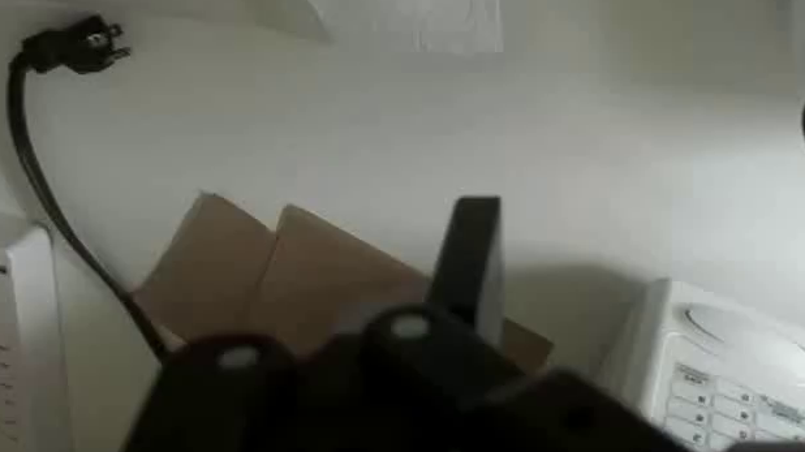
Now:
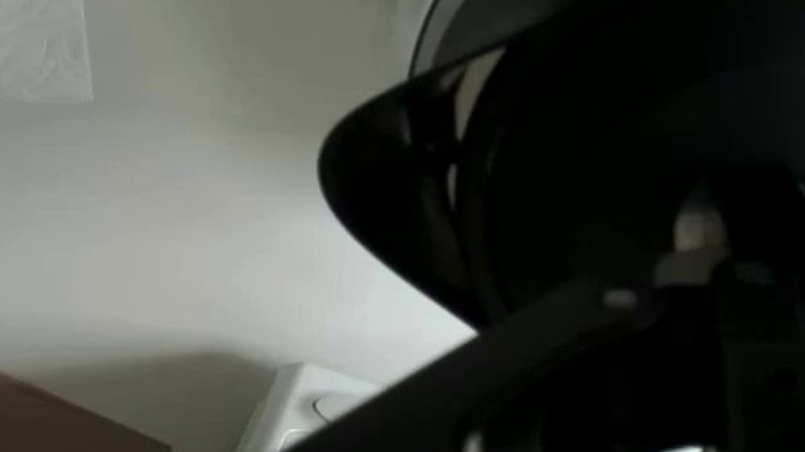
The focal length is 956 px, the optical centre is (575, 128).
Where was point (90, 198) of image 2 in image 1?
[497, 135]
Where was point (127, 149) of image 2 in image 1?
[528, 94]
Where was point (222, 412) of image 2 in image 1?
[597, 316]
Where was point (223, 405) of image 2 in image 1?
[598, 311]
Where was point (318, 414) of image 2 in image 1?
[691, 322]
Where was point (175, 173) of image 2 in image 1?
[566, 115]
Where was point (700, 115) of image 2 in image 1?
out of view
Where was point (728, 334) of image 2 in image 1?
on the gripper
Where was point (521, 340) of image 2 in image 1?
on the gripper
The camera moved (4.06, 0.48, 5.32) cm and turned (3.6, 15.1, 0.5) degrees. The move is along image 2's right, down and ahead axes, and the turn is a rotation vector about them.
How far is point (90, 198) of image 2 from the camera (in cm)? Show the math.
In image 1: (497, 135)
Lens distortion: small
With the camera's turn undone = (497, 135) rotated by (-3.6, -15.1, -0.5) degrees = (231, 200)
Parallax in x = 231 − 90 = 141 px
Pixels from centre = 231 − 575 = -344 px
Depth = (focal length × move right − pixels from centre × move ahead) / parallax = (956 × 4.06 − (-344) × 5.32) / 141 = (3881.36 − (-1830.08)) / 141 = 5711.44 / 141 = 40.5 cm
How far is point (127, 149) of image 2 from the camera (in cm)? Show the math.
In image 1: (528, 94)
Lens distortion: small
With the camera's turn undone = (528, 94) rotated by (-3.6, -15.1, -0.5) degrees = (266, 156)
Parallax in x = 266 − 127 = 139 px
Pixels from centre = 266 − 575 = -309 px
Depth = (focal length × move right − pixels from centre × move ahead) / parallax = (956 × 4.06 − (-309) × 5.32) / 139 = (3881.36 − (-1643.88)) / 139 = 5525.24 / 139 = 39.7 cm
